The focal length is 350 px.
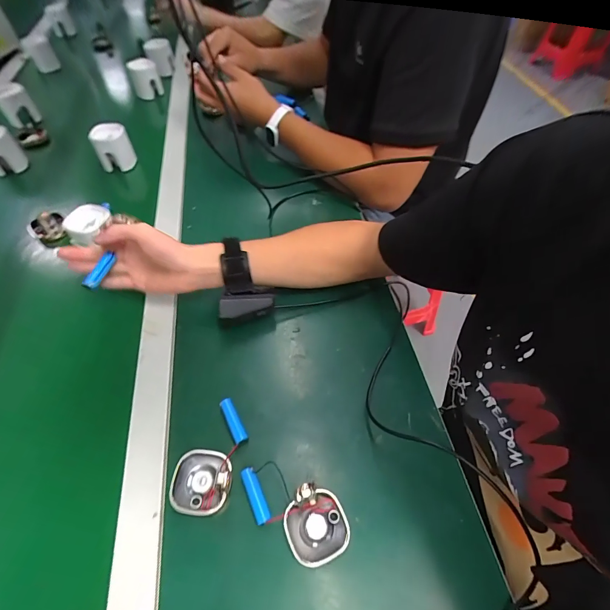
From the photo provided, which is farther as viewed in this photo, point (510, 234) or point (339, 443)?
point (339, 443)

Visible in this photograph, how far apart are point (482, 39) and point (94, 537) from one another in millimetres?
930

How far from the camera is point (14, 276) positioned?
0.54 meters

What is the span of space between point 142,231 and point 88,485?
446 mm

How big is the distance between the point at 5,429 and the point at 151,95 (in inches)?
31.04

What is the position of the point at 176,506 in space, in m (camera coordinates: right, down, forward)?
(-0.120, 0.186, 0.320)

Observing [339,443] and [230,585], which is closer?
[230,585]

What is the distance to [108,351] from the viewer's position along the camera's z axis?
0.60 m

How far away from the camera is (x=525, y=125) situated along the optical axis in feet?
6.91

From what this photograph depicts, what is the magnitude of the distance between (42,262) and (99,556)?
18.38 inches

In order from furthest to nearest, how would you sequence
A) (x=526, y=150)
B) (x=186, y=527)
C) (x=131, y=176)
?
1. (x=131, y=176)
2. (x=186, y=527)
3. (x=526, y=150)

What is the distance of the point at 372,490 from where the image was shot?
341 mm

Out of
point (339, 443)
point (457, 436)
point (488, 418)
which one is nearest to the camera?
point (488, 418)

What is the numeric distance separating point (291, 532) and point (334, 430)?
0.342 feet

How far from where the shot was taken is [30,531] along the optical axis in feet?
1.66

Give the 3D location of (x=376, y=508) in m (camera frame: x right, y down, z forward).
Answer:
(0.069, 0.196, 0.333)

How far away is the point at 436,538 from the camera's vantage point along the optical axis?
318mm

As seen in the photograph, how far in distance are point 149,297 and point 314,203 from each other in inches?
11.93

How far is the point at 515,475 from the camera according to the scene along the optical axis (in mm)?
257

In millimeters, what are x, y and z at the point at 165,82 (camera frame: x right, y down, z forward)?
(-390, -625, 968)

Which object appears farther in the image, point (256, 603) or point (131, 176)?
point (131, 176)

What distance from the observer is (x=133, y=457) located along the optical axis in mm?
362

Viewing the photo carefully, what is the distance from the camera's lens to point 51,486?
0.54m
